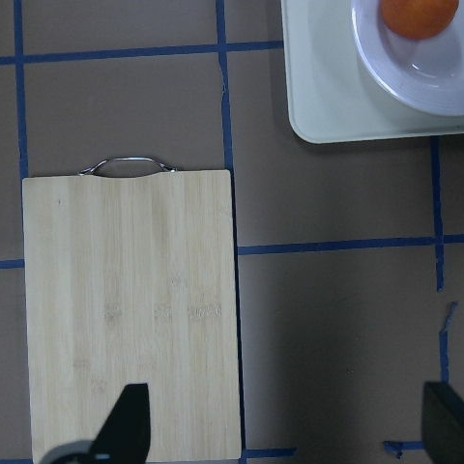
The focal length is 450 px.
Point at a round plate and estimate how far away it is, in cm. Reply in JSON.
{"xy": [462, 72], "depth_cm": 51.8}
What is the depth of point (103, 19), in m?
0.53
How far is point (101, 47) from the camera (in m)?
0.53
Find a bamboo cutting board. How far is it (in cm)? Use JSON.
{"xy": [131, 294], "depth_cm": 51.9}
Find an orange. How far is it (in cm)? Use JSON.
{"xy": [417, 19], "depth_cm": 46.7}
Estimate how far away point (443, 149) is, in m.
0.52
